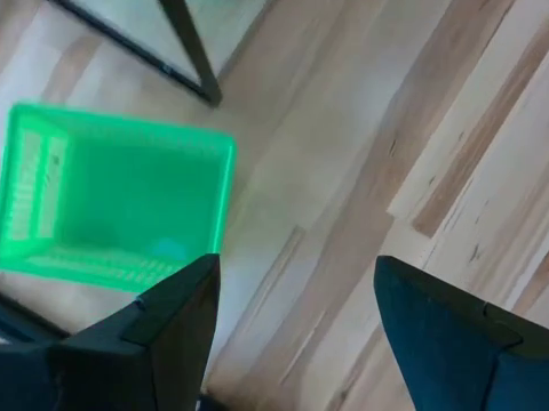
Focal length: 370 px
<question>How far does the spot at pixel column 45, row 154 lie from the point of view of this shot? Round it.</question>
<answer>The spot at pixel column 45, row 154 sits about 11 inches away.</answer>
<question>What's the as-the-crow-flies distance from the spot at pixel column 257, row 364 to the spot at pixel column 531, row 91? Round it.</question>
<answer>Roughly 12 inches in a straight line.</answer>
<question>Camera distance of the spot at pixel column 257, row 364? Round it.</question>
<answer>It's 12 inches away.</answer>
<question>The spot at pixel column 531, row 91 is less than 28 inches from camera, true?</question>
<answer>Yes</answer>
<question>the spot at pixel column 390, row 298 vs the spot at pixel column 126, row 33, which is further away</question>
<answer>The spot at pixel column 126, row 33 is deeper.</answer>
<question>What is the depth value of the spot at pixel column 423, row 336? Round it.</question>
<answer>Its depth is about 3 inches.</answer>
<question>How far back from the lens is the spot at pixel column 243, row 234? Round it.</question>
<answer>Roughly 12 inches from the viewpoint.</answer>
